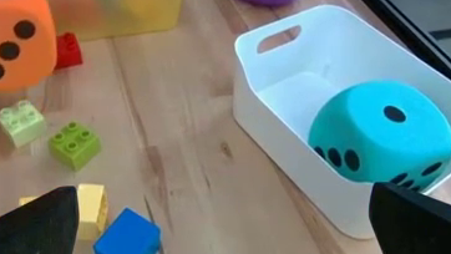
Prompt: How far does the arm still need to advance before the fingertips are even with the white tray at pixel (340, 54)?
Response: about 32.9 cm

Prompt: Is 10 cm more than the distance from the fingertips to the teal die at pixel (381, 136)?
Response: no

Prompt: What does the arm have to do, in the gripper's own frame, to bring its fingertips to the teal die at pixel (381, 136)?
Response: 12.1 cm to the right; 4.4 cm down; 17.4 cm forward

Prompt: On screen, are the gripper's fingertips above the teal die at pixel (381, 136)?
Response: no

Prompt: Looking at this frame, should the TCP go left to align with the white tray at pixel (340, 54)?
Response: no

